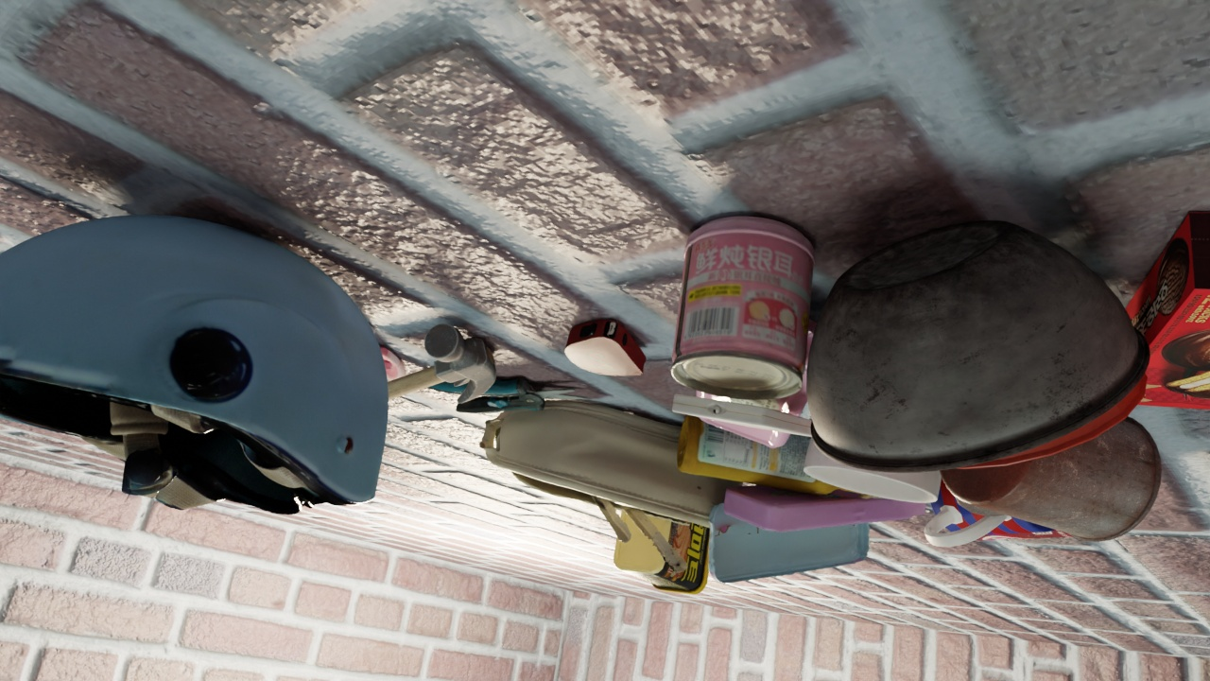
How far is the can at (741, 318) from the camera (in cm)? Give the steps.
Edge pixels: (741, 215), (741, 399)
Real size: about 9.4 cm
Size in pixels = 399 - 215 = 184 px
Focal length: about 870 px
Depth = focal length * real size / size in pixels = 870 * 9.4 / 184 = 44.4 cm
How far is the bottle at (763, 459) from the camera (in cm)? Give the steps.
Edge pixels: (676, 459), (848, 491)
Real size: about 15.5 cm
Size in pixels = sqrt((848 - 676)^2 + (491 - 459)^2) = 175 px
Depth = focal length * real size / size in pixels = 870 * 15.5 / 175 = 77.1 cm
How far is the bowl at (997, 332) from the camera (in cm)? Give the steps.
Edge pixels: (810, 347), (1149, 347)
Real size: about 15.2 cm
Size in pixels = 1149 - 810 = 339 px
Depth = focal length * real size / size in pixels = 870 * 15.2 / 339 = 39.0 cm
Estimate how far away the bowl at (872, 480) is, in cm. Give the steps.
Edge pixels: (805, 459), (939, 492)
Real size: about 11.0 cm
Size in pixels = sqrt((939 - 805)^2 + (492 - 459)^2) = 138 px
Depth = focal length * real size / size in pixels = 870 * 11.0 / 138 = 69.3 cm
